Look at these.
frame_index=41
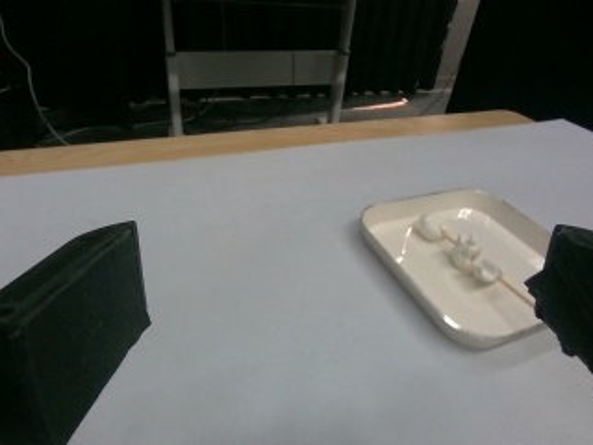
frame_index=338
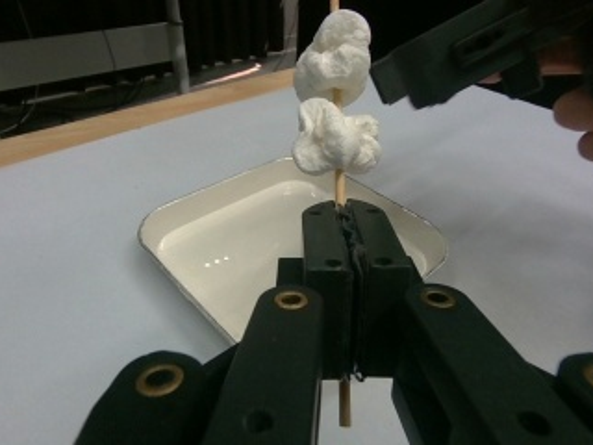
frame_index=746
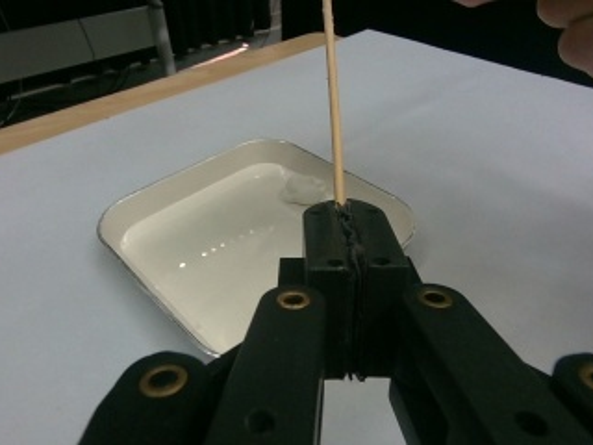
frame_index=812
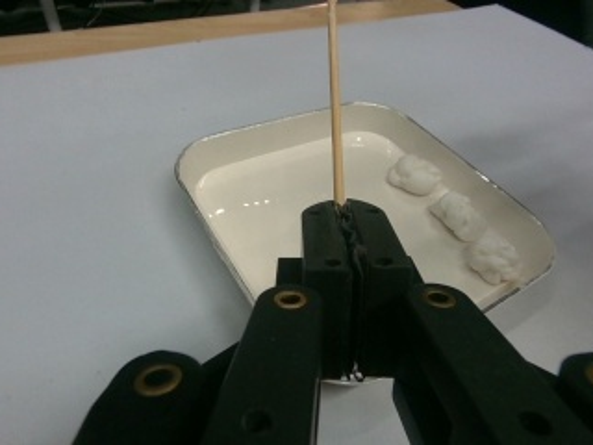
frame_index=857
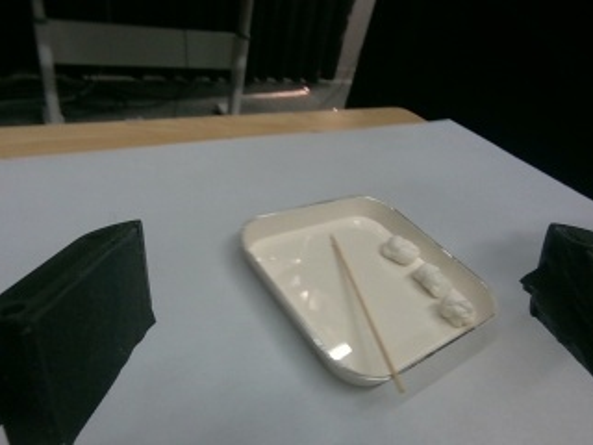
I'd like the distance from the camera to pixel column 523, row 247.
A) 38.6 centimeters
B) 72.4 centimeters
A
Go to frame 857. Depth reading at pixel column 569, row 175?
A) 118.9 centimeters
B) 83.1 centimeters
B
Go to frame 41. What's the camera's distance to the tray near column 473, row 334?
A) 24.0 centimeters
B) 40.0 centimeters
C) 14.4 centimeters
A
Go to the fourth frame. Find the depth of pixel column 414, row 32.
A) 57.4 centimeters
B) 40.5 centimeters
B
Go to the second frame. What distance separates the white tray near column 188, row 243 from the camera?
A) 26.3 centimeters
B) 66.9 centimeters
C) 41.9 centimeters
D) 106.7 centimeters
A
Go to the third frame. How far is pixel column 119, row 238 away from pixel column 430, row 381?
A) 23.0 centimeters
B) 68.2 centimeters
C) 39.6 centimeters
A
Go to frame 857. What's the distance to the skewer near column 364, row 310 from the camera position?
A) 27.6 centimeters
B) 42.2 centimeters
A
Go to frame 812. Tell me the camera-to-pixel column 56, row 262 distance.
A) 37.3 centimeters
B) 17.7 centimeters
B
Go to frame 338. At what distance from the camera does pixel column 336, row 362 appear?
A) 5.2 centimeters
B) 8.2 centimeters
B
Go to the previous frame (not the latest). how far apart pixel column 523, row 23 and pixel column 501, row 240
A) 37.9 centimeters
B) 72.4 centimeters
A
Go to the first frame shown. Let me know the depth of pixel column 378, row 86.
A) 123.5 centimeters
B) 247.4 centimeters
B
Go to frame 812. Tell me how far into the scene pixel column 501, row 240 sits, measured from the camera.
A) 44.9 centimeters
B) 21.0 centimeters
B
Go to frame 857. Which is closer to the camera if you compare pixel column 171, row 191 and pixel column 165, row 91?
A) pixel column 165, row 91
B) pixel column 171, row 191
B
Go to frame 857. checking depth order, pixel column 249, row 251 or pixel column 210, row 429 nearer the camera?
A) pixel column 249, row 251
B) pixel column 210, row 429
B
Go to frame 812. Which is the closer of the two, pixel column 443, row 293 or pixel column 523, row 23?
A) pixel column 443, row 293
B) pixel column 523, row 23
A
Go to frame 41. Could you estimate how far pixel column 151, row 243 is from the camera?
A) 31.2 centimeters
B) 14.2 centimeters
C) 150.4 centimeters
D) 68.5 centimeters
A
